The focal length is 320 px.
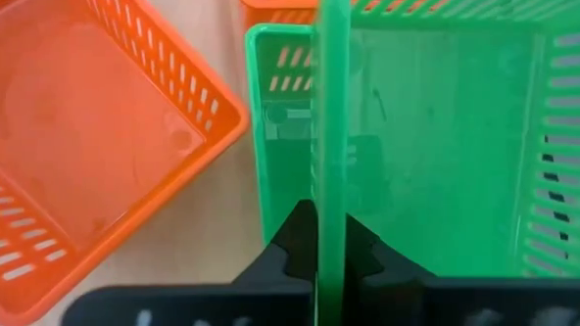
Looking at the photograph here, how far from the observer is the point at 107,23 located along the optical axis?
0.600 feet

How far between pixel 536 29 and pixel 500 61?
2.7cm

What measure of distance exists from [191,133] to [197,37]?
62mm

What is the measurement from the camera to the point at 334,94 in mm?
62

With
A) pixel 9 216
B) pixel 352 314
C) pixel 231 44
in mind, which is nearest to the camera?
pixel 352 314

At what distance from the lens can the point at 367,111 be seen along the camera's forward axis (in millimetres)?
161

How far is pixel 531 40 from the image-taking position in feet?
0.575

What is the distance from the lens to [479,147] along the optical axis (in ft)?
0.582

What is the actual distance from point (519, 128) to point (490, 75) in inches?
1.42

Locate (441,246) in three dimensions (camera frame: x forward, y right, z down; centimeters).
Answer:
(17.7, 8.5, 4.7)

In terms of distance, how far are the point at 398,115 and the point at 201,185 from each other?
4.60 inches

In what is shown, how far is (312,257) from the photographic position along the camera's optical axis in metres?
0.066

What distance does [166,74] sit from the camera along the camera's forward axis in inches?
6.58

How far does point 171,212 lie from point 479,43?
19.3 cm

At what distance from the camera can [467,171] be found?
0.582 feet

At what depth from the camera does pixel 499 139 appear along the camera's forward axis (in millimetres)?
179

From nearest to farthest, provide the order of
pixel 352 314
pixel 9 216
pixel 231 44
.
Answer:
pixel 352 314 → pixel 9 216 → pixel 231 44

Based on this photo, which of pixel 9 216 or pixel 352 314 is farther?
pixel 9 216

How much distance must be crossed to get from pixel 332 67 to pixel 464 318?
0.151 feet

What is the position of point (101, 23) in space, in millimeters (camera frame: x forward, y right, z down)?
(187, -112, -83)

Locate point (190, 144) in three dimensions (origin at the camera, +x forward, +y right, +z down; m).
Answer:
(0.189, -0.059, -0.011)

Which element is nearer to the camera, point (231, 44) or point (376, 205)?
point (376, 205)
